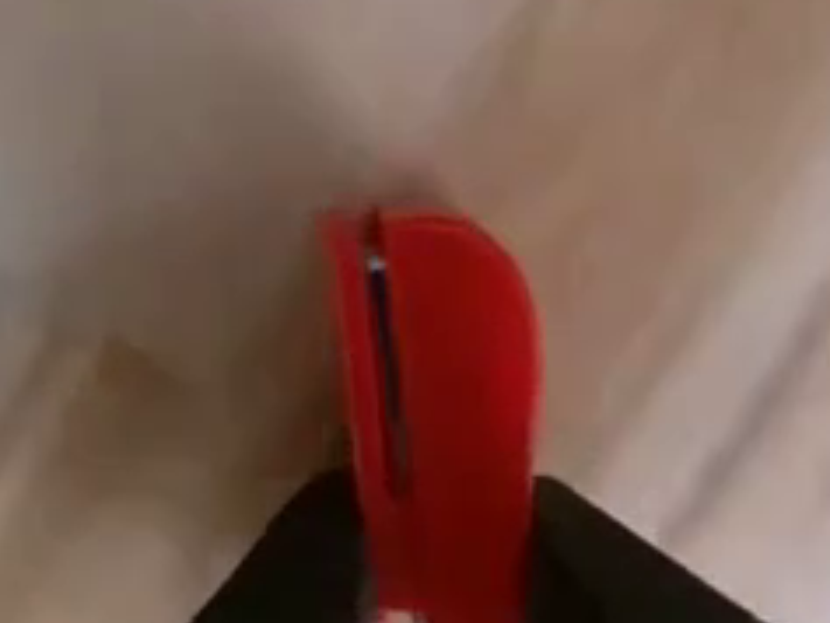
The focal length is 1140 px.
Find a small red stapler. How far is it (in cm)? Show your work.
Pixel: (436, 425)
Endpoints: (346, 446), (538, 424)
Apparent span = √((538 - 346)² + (446 - 424)²) = 193 px
Physical span ≈ 1.6 cm
Distance from the camera = focal length · physical span / apparent span = 1140 · 1.6 / 193 = 9.5 cm
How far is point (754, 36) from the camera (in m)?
0.109
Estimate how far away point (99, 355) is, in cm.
10.6
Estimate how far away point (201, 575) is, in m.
0.113
